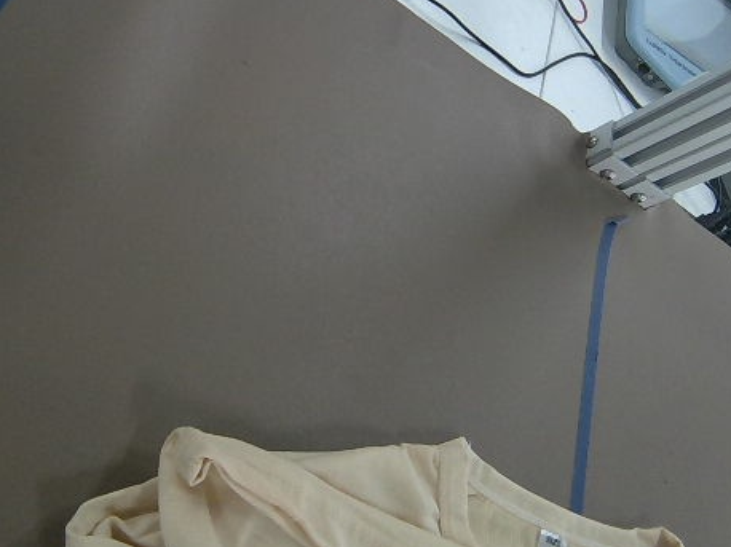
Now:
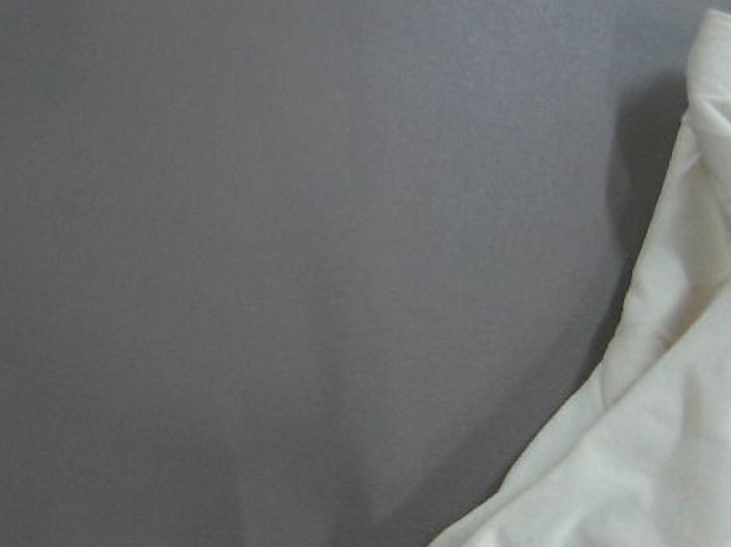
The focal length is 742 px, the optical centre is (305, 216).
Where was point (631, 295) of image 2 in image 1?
out of view
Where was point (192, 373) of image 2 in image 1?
out of view
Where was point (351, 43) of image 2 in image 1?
out of view
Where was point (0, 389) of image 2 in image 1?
out of view
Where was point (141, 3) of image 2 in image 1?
out of view
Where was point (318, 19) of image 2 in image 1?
out of view
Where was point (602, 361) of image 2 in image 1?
out of view
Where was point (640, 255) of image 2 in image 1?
out of view
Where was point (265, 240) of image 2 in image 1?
out of view
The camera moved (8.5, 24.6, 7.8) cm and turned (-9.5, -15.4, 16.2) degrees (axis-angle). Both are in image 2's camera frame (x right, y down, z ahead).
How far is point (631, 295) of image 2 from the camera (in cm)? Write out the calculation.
In image 1: out of view, so can't triangulate
Depth ~ 20.0 cm
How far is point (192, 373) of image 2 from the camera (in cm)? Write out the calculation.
In image 1: out of view, so can't triangulate
Depth ~ 17.9 cm
